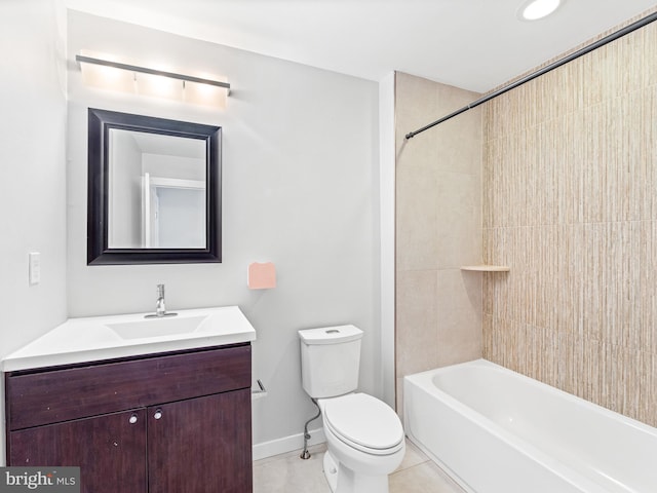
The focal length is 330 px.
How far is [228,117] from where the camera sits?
190 centimetres

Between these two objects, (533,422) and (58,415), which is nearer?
(58,415)

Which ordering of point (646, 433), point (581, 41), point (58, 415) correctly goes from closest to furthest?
point (58, 415) → point (646, 433) → point (581, 41)

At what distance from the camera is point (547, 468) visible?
52.6 inches

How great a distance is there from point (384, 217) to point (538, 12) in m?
1.32

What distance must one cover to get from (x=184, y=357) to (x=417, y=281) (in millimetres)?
1527

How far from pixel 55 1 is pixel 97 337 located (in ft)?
4.89

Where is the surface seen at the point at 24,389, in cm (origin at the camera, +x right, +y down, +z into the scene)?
(-100, 47, 108)

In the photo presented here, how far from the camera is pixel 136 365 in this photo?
122 centimetres

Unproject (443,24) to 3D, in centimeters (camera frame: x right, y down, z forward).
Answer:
(61, -118, 175)

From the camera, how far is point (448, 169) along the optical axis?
2379 millimetres

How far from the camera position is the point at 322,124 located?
2.13m

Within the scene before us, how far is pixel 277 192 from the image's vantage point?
201 centimetres

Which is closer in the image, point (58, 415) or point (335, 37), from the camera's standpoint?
point (58, 415)

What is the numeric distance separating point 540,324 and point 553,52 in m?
1.68

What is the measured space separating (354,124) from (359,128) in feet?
0.15

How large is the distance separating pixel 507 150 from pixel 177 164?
7.10 feet

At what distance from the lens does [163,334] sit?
160cm

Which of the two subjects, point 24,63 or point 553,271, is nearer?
point 24,63

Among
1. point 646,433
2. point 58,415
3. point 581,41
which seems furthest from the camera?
point 581,41

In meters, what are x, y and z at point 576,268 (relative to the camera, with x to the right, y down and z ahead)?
(1.44, 0.13, 1.92)

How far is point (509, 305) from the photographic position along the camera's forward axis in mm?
2336

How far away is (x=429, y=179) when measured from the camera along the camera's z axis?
230 centimetres
